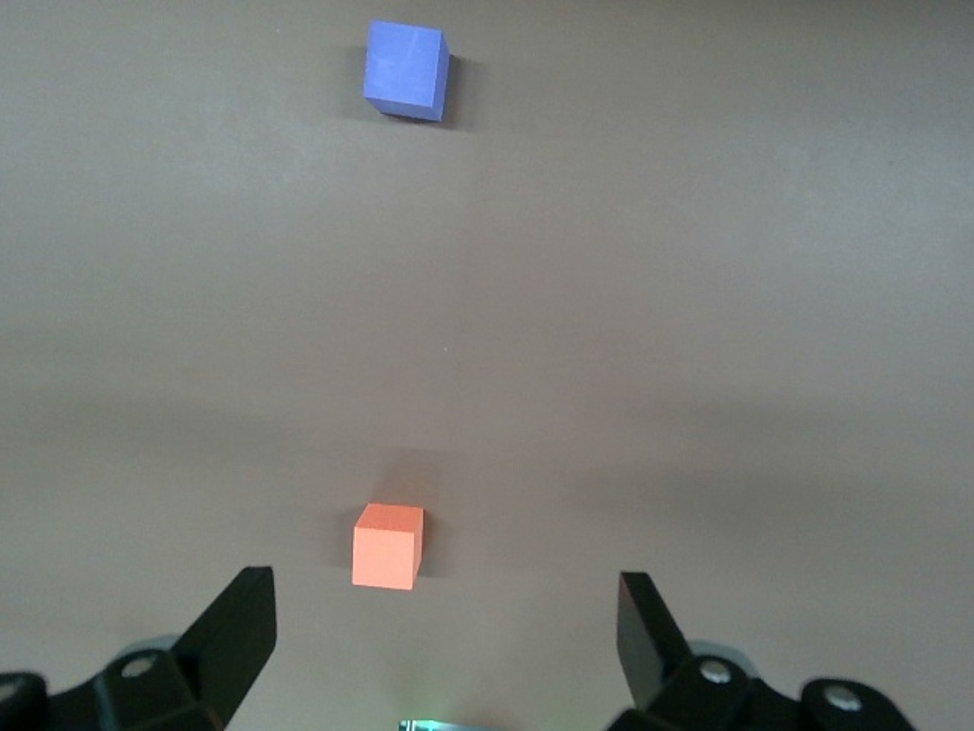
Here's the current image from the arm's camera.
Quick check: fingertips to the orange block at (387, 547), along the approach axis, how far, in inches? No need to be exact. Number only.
16
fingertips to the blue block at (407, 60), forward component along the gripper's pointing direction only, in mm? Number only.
352
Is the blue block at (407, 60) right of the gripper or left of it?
left
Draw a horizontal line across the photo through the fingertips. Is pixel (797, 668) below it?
yes
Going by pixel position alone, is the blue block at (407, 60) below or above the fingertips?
above
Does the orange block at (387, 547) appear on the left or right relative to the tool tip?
left
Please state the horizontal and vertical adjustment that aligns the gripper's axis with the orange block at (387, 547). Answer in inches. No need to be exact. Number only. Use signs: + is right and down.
[-3, 6]
